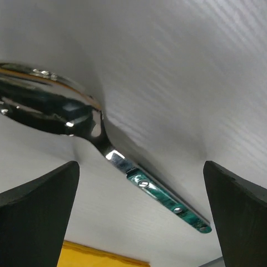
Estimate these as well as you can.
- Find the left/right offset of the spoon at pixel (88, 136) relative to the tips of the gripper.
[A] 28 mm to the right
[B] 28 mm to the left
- B
